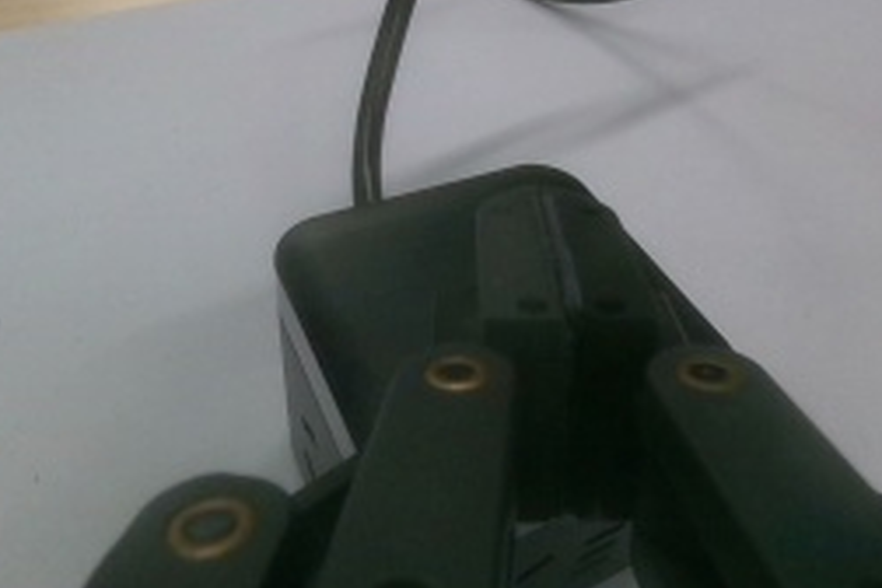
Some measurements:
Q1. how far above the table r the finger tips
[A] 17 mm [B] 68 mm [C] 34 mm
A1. [B]

